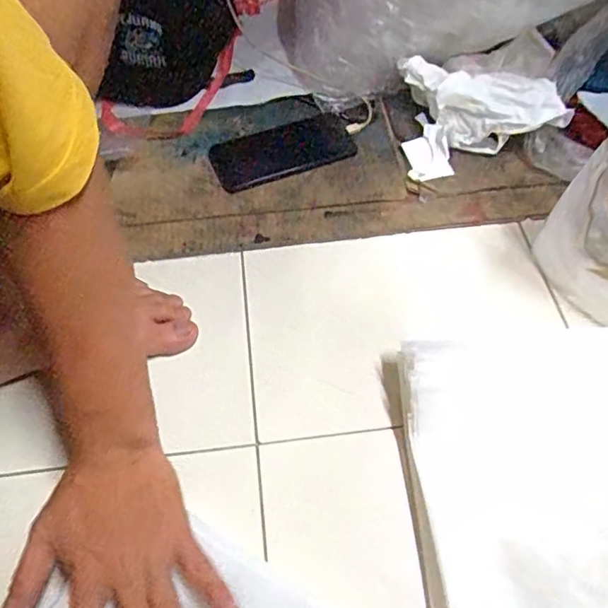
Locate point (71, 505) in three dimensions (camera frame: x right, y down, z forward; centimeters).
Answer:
(-15.4, 13.3, 36.8)

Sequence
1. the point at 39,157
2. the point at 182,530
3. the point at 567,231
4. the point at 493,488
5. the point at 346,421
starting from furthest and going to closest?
the point at 567,231
the point at 346,421
the point at 493,488
the point at 182,530
the point at 39,157

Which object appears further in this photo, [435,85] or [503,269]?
[435,85]

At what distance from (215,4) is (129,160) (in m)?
0.240

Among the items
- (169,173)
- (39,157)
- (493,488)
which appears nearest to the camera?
(39,157)

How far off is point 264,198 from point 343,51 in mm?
216

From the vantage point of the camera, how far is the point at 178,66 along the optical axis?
2.358 feet

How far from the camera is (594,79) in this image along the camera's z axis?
0.645 metres

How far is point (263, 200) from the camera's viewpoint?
0.617 metres

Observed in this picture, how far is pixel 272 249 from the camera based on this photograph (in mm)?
584

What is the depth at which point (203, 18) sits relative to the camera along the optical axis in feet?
2.322

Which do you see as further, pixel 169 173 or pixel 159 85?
pixel 159 85

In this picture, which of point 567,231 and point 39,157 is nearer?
point 39,157

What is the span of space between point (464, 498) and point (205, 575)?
19.6 cm

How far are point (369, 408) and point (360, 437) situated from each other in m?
0.029

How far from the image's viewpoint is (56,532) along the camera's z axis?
1.200 feet

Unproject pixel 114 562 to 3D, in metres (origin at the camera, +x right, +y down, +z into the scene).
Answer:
(-0.124, 0.168, 0.362)

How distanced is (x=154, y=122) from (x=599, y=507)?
2.030 ft

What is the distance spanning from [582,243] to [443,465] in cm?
24.5

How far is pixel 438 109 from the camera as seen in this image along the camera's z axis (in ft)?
2.085

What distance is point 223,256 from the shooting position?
57.8 centimetres

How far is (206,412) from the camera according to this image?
479 millimetres

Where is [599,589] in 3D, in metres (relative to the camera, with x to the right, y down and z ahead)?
(0.208, 0.201, 0.391)
